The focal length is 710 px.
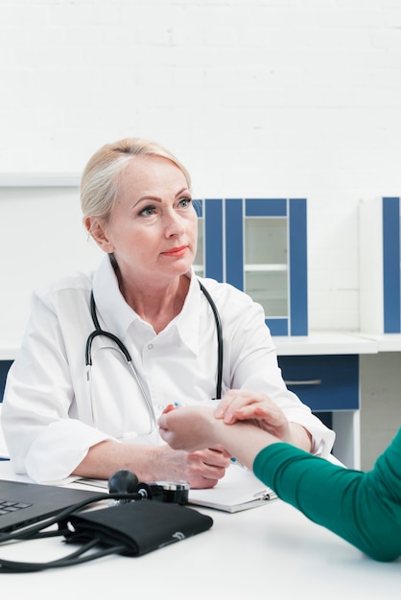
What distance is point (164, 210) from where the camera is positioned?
1.52 meters

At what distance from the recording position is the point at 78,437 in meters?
1.22

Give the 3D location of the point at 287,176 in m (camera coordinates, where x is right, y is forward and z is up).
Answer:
(0.42, 3.39, 0.59)

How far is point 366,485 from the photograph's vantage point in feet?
2.50

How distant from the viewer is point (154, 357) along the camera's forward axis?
1.52m

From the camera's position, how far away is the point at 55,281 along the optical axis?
1.56 m

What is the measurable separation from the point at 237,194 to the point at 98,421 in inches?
82.6

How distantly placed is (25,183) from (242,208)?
2.99 ft

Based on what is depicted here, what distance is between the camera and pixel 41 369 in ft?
4.61

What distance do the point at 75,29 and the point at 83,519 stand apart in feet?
9.65

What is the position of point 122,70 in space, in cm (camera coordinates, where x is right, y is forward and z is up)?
(-37, 332, 108)

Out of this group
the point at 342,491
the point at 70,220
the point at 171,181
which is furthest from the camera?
the point at 70,220

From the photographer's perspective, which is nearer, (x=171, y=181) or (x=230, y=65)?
(x=171, y=181)

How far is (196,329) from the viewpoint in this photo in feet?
5.05

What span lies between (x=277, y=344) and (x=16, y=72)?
178cm

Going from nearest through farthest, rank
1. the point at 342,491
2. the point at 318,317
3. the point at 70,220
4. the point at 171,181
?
1. the point at 342,491
2. the point at 171,181
3. the point at 70,220
4. the point at 318,317

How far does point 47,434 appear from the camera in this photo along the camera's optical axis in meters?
1.24

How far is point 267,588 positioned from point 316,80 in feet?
10.1

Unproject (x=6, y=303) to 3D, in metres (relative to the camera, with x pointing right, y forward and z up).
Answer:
(-0.81, 2.95, -0.01)

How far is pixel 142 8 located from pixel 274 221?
1202mm

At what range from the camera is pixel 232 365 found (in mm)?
1572

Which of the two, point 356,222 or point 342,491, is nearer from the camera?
point 342,491

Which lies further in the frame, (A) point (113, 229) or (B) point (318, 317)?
(B) point (318, 317)
